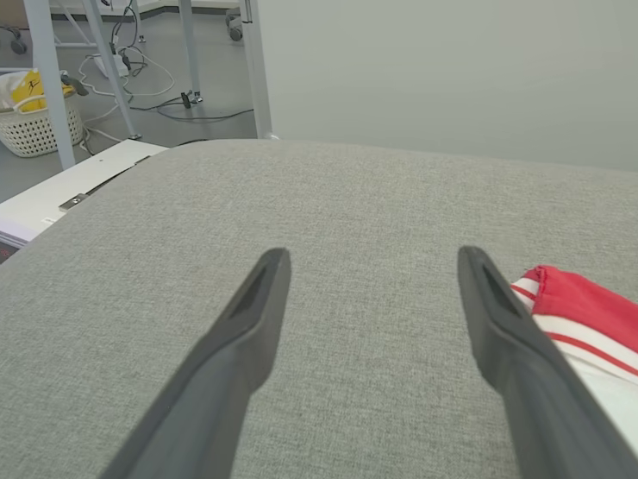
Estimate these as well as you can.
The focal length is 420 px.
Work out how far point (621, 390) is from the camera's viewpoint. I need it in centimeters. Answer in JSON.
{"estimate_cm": 17.3}
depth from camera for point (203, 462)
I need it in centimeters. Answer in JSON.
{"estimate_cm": 6.4}
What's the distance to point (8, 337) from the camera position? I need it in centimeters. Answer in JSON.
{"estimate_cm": 26.1}
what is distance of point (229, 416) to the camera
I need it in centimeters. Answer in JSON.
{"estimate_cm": 7.2}
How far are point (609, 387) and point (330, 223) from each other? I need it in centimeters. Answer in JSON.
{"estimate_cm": 20.0}
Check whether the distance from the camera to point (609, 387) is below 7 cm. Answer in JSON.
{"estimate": false}
